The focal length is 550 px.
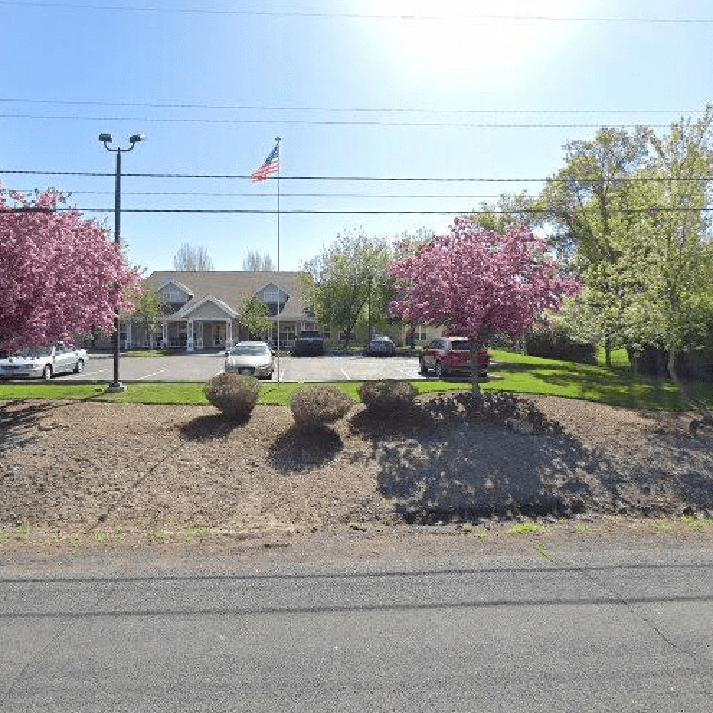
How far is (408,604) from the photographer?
4995mm

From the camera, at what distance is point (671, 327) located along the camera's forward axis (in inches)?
506

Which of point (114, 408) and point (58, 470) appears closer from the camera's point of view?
point (58, 470)

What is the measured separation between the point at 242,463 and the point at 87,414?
14.3 feet

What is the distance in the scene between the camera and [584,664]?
4.00 metres

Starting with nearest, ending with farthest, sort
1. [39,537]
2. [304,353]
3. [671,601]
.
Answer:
[671,601] < [39,537] < [304,353]

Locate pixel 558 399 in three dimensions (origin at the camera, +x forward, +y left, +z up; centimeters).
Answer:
(1365, -488, -104)

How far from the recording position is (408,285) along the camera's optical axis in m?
12.9

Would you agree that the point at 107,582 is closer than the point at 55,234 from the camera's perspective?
Yes

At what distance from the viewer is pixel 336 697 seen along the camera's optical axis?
11.6ft

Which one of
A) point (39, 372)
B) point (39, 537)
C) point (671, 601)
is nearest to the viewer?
point (671, 601)

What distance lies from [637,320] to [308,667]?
12052 mm

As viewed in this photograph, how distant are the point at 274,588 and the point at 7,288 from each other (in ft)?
27.2

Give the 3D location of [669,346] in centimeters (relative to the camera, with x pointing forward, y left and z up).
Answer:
(1333, -735, 25)

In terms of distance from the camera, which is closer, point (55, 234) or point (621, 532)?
point (621, 532)

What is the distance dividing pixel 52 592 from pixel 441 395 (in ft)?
31.6

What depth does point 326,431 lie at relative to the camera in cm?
1077

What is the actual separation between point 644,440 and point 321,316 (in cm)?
3179

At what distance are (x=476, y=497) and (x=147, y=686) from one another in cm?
632

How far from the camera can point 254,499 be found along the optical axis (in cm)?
864

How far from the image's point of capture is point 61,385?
51.6 ft

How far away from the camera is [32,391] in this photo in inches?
561

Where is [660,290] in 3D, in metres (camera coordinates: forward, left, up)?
(13.24, -7.12, 1.57)
